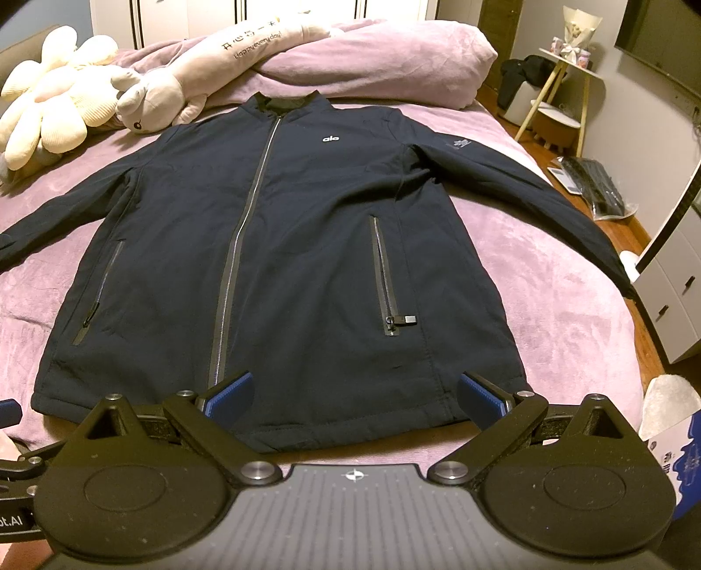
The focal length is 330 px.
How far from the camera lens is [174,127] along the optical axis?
53.8 centimetres

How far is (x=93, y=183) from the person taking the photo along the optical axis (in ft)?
1.479

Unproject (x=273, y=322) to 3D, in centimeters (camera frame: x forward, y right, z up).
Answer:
(30.0, -7.5, -2.3)

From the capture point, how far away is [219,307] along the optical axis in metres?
0.310

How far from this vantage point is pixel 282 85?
68.1 centimetres

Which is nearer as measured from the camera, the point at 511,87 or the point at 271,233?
the point at 271,233

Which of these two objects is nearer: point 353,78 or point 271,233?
point 271,233

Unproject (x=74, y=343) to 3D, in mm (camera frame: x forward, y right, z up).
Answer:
(259, -305, -50)

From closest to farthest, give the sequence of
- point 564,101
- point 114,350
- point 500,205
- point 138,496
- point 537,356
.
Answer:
point 138,496 < point 114,350 < point 537,356 < point 500,205 < point 564,101

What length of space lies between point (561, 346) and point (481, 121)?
2.091 feet

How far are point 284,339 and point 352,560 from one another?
0.263m

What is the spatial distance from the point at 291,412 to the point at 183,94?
0.781 metres

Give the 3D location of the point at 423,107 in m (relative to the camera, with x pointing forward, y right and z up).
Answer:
(0.697, 0.171, 0.468)

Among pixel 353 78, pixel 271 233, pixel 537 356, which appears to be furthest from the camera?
pixel 353 78

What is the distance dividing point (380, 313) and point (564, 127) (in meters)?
2.250

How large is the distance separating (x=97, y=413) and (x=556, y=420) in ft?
0.427

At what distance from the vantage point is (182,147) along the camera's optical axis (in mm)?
507

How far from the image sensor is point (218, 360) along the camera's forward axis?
11.11 inches

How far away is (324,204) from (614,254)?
0.465 metres

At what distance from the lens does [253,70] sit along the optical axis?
67.3cm

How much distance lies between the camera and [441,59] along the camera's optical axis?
62.6 centimetres

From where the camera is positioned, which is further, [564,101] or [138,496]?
[564,101]

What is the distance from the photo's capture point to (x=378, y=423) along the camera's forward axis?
259mm
